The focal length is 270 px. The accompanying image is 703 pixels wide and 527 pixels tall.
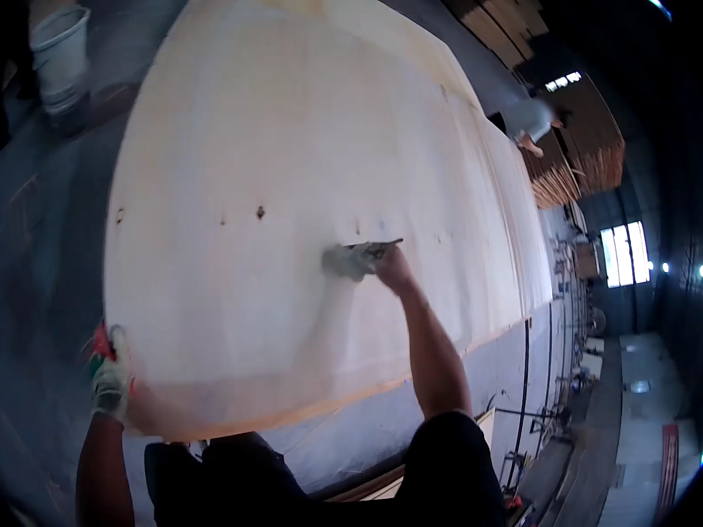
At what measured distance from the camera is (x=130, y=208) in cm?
37.0

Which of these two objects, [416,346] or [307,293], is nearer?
[416,346]

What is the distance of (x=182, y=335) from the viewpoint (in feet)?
1.299

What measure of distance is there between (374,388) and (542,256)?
1.680m

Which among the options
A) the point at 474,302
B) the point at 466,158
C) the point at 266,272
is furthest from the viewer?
the point at 466,158

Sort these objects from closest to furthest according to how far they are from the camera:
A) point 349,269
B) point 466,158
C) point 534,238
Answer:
point 349,269 → point 466,158 → point 534,238

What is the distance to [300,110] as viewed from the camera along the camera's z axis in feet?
1.992

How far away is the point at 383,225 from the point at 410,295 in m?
0.268

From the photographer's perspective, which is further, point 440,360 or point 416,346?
point 416,346

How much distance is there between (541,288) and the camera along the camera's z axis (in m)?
1.483

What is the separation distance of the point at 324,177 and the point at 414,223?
0.313 metres

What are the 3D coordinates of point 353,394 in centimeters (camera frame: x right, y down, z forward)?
(0.6, 30.9, 58.1)

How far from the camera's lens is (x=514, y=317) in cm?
112.7

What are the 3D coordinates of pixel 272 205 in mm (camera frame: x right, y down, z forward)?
(-164, -120, 534)

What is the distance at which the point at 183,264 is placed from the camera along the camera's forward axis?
0.423 m

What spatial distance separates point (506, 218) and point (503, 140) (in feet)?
2.360

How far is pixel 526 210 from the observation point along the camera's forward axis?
1499 mm

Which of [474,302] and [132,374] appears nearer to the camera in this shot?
[132,374]

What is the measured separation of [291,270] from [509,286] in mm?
1047

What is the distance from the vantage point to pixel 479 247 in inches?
38.96

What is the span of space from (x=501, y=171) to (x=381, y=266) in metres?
1.276

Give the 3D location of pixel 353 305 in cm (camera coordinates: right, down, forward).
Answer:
(0.4, 9.5, 60.1)

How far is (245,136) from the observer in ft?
1.721
